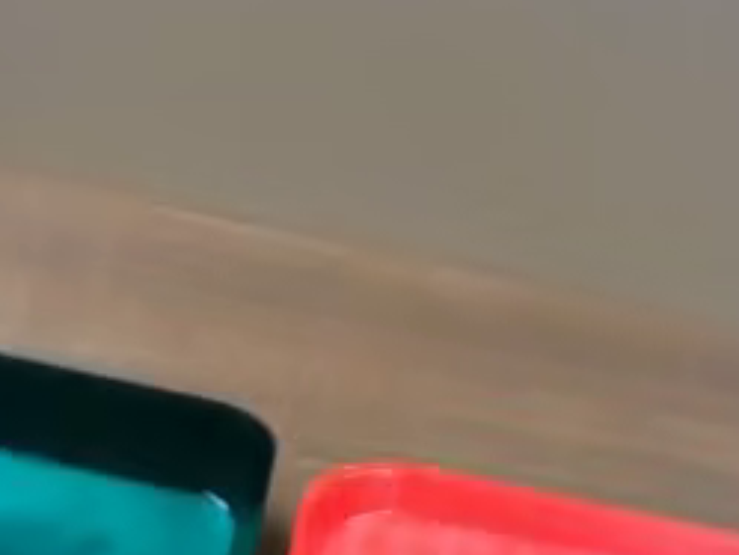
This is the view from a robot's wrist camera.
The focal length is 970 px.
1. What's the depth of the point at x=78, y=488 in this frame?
~0.353 metres.
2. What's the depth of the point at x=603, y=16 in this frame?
~0.568 metres.
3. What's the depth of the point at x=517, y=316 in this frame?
~0.589 metres.
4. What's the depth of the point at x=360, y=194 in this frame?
~0.614 metres.
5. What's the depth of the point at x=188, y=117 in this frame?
~0.592 metres.
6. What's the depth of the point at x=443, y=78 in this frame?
~0.582 metres.
